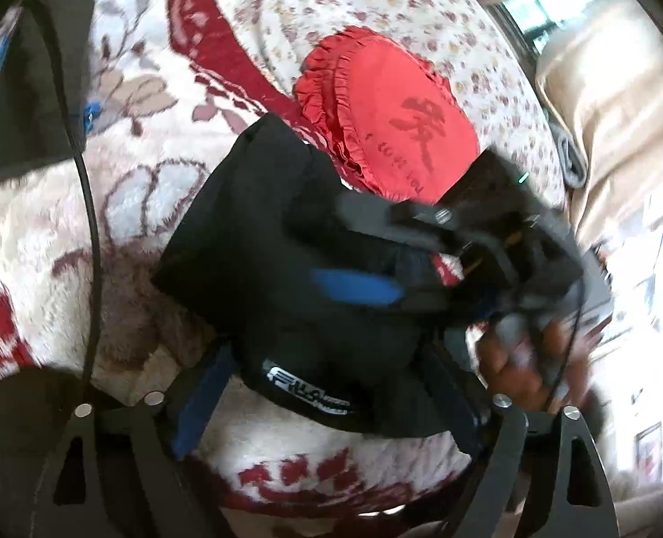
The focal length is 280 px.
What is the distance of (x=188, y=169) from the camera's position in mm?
158

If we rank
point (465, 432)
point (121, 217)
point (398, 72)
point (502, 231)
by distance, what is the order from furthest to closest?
point (398, 72)
point (121, 217)
point (502, 231)
point (465, 432)

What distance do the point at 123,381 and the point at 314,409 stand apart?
0.370 feet

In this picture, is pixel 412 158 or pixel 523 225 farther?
pixel 412 158

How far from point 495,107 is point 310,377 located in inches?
28.66

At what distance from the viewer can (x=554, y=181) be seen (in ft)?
2.153

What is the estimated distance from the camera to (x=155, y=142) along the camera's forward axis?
14.4 cm

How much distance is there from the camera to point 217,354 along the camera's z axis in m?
0.097

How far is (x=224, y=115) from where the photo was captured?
0.219m

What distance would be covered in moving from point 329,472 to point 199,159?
0.831 feet

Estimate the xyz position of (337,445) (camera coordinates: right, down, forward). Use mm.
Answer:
(5, 131, 174)

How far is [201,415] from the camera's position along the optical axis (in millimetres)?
75

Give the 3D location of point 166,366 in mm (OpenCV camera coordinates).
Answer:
(-80, 47, 110)

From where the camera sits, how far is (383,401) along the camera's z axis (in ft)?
0.564

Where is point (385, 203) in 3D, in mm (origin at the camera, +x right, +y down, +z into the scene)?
(21, -25, 102)

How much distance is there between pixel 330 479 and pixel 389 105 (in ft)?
1.528

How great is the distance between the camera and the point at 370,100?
351 millimetres

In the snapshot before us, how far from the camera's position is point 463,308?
0.158 metres

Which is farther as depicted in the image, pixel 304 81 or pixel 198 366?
pixel 304 81

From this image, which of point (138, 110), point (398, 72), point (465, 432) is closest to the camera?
point (465, 432)

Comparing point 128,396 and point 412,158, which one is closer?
point 128,396

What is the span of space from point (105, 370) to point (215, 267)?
0.251 ft

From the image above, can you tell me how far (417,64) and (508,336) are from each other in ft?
1.630
